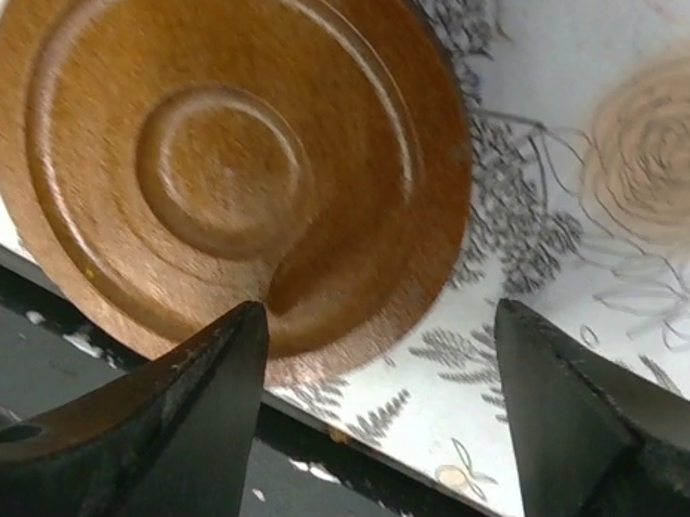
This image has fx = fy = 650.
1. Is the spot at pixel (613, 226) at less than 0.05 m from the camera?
nope
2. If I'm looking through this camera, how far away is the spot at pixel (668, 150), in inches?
4.9 in
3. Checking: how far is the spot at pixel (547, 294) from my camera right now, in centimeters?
14.5 cm
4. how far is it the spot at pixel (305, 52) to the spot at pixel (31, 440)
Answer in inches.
3.4 in
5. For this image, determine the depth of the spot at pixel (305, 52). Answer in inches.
5.1 in
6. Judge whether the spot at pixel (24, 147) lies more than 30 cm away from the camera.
nope
